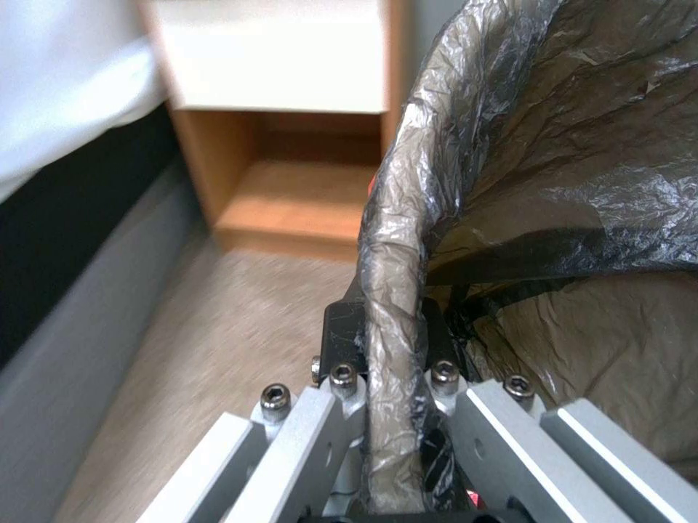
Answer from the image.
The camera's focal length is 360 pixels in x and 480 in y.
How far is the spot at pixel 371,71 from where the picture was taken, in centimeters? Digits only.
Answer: 47.6
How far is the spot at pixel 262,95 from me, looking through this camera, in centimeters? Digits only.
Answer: 51.9
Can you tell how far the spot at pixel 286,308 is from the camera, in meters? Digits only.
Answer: 0.662
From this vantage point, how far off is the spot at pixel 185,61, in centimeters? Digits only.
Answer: 49.3
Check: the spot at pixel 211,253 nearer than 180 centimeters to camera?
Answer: Yes
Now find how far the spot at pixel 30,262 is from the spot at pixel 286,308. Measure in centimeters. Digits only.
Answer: 36.5
